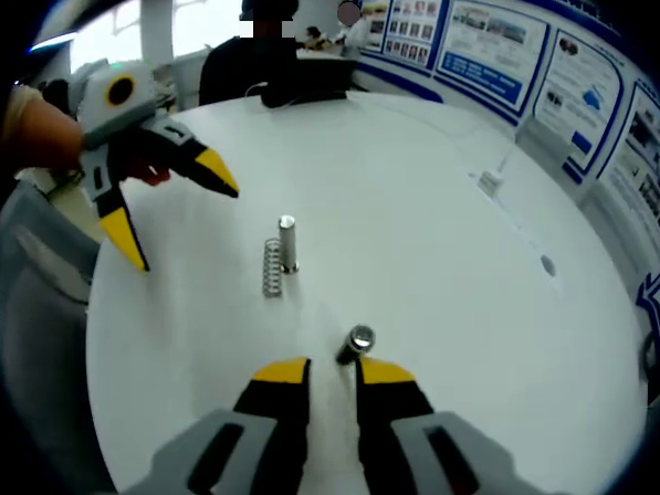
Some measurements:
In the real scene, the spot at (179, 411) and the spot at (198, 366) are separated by 42 millimetres, point to point.
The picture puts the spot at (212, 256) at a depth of 200 millimetres.
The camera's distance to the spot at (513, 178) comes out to 405 millimetres.
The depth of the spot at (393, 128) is 436 millimetres.
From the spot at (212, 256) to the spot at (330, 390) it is 155 millimetres.
